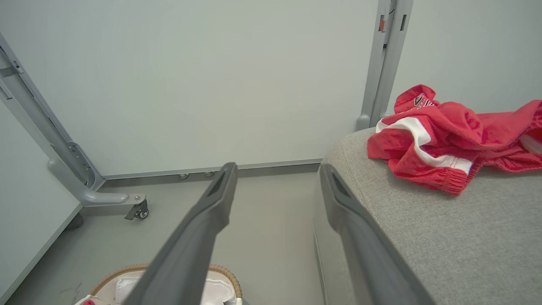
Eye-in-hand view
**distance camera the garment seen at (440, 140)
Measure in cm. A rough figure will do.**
About 23 cm.

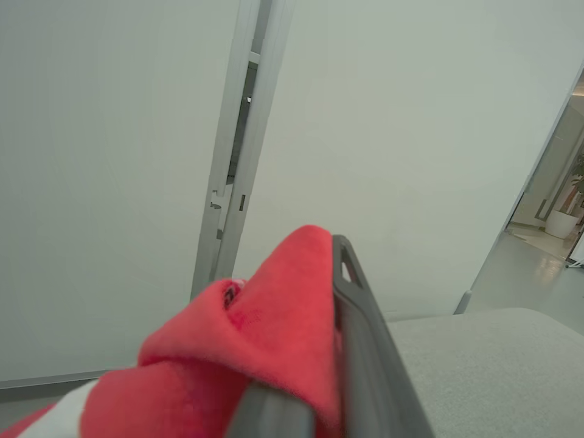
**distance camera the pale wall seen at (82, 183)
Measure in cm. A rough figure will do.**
About 50 cm.

